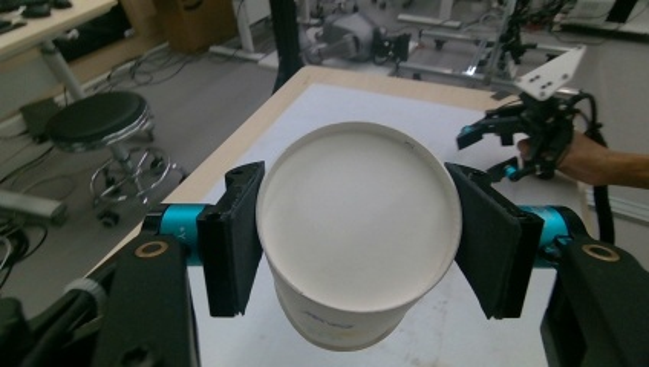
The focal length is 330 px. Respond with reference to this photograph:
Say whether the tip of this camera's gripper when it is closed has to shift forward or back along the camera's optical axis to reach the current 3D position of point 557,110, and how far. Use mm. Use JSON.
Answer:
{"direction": "forward", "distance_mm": 272}

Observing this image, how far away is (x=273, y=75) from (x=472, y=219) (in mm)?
2173

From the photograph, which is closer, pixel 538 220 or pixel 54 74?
pixel 538 220

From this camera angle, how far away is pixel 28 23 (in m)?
1.157

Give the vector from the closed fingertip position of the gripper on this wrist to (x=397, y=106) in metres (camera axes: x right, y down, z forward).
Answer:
(0.133, -0.160, 0.543)

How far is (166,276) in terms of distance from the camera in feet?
0.197

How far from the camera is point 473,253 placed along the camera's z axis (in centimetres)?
8.3

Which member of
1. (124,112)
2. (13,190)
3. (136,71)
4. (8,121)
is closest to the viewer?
(124,112)

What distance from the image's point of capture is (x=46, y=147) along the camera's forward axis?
171.8cm

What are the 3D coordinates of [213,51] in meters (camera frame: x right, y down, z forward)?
(-0.806, -0.959, 2.396)

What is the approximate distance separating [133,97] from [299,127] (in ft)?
2.803

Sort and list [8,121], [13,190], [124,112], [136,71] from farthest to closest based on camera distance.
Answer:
[136,71] > [8,121] > [13,190] > [124,112]

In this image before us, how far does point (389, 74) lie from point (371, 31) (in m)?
0.296

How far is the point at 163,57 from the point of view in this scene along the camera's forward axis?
2.431m

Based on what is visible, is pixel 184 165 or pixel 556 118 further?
pixel 184 165

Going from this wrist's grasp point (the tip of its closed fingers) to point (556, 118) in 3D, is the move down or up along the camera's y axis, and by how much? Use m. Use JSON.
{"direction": "up", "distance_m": 0.086}

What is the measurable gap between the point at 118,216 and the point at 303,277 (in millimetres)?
1487

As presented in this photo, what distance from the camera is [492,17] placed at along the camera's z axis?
254.0 centimetres

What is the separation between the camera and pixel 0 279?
1158 millimetres

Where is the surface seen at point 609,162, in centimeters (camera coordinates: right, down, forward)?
(36.3, -2.6, 41.9)

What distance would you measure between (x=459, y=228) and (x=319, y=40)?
236.8 cm

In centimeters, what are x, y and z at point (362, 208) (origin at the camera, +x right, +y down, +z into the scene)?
(0.9, 0.6, 8.0)

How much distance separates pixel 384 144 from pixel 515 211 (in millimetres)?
33

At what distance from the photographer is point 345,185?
3.22 inches

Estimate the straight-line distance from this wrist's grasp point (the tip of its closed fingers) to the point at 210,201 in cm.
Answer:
42.3

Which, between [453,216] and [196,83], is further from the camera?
[196,83]

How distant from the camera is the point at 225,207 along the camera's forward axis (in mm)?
76
